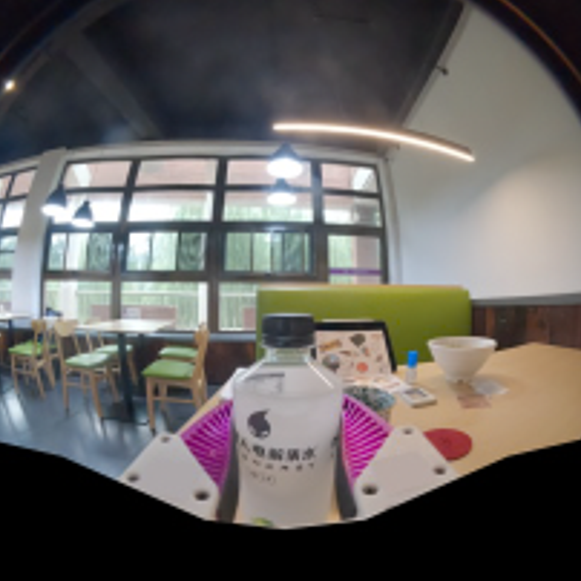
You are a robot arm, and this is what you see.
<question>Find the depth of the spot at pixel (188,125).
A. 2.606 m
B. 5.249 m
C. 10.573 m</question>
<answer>A</answer>
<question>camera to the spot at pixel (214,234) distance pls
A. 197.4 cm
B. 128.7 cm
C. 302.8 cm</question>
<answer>C</answer>
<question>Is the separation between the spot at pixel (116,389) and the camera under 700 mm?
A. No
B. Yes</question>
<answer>A</answer>
